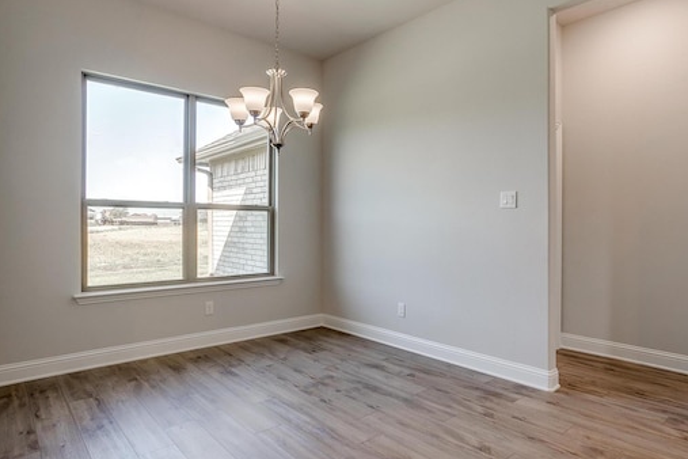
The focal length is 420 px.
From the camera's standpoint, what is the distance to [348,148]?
4.49m

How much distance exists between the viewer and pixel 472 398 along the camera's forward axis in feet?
8.99

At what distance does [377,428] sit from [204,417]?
40.9 inches

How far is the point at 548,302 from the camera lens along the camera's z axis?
2845mm

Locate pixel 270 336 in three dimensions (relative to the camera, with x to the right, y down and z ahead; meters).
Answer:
(-0.75, 1.10, 4.34)

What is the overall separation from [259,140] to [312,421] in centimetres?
297

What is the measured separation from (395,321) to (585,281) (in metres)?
1.76

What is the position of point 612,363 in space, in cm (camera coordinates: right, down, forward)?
(224, 111, 338)

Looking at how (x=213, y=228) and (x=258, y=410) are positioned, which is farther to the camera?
(x=213, y=228)

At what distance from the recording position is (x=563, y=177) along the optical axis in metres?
3.84

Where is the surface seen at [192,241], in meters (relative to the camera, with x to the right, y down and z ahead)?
(-1.42, 0.11, 4.01)

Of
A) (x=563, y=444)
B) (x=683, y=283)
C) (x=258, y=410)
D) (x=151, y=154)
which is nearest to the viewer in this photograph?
(x=563, y=444)

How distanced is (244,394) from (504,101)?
282cm

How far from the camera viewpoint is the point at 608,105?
3.54 meters

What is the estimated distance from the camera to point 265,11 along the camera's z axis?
3726 mm

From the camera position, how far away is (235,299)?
4.20m

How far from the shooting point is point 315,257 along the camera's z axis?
4.79m

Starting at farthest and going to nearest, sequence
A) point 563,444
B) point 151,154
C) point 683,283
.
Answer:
point 151,154 → point 683,283 → point 563,444

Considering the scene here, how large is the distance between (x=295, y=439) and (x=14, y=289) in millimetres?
2370

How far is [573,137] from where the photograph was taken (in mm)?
3768

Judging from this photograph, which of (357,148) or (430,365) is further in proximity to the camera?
(357,148)

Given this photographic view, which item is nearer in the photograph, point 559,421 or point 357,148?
point 559,421

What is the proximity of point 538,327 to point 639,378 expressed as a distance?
0.95 metres
